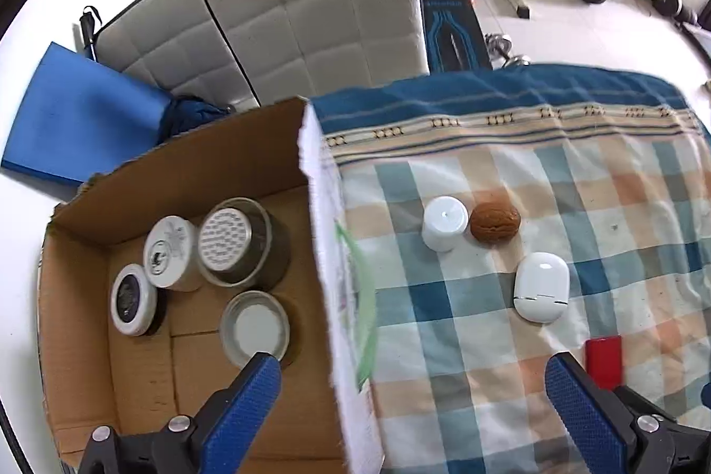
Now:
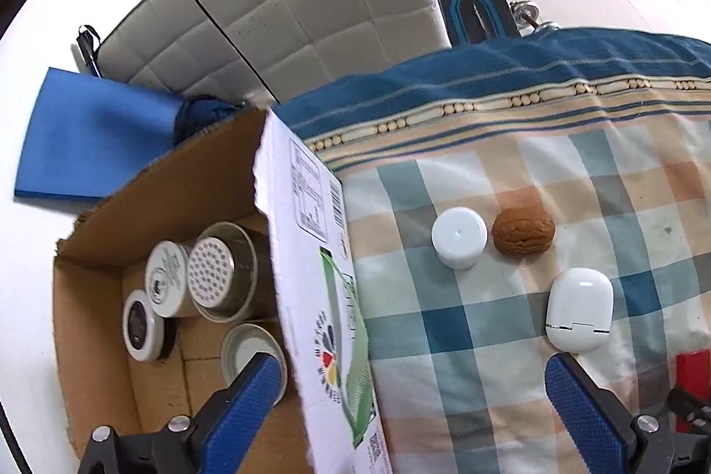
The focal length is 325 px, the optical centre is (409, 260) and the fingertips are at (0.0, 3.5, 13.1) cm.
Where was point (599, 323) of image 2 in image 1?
[559, 296]
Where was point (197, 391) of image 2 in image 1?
[184, 367]
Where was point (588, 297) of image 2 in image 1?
[548, 276]
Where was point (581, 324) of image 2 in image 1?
[544, 296]
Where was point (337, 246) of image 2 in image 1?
[342, 225]
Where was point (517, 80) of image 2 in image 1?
[495, 103]
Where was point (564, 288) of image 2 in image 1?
[528, 269]
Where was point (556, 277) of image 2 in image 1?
[521, 260]
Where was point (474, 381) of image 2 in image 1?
[454, 346]
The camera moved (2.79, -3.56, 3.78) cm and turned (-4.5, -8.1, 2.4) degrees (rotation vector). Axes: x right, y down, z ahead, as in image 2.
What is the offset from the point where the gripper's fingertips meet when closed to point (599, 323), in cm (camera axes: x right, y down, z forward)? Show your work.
Same point in image 1: (559, 296)
Lens distortion: too large to triangulate
Depth ≈ 18.1 cm
Right of the camera ≈ 12.3 cm
Down from the camera ≈ 4.1 cm
Offset = (right, down, depth) − fingertips = (12.3, 4.1, 18.1) − (0.0, 3.5, 13.1) = (12.3, 0.6, 5.0) cm
Is that point where the fingertips would close? no
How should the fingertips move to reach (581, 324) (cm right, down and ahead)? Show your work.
Same point in image 1: (544, 296)
Lens distortion: too large to triangulate
Depth ≈ 18.5 cm
Right of the camera ≈ 11.0 cm
Down from the camera ≈ 4.2 cm
Offset = (right, down, depth) − fingertips = (11.0, 4.2, 18.5) − (0.0, 3.5, 13.1) = (11.0, 0.7, 5.4) cm
Is that point where the fingertips would close? no
